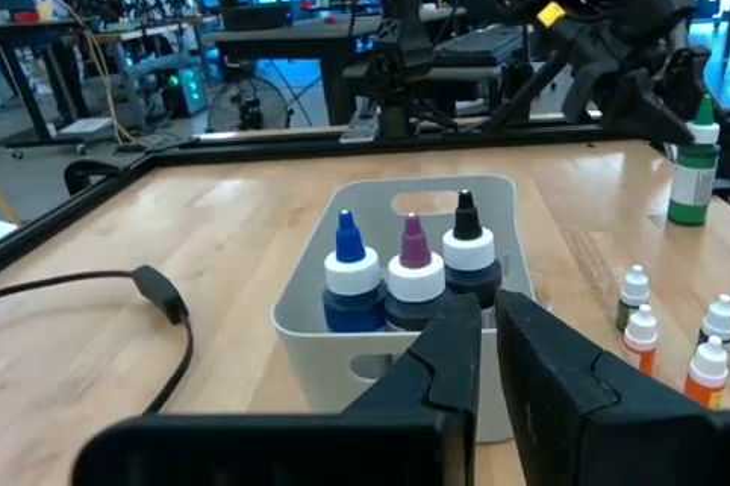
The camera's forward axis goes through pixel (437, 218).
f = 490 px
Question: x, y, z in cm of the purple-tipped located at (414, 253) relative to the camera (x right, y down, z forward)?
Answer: (-1.1, 1.7, 24.0)

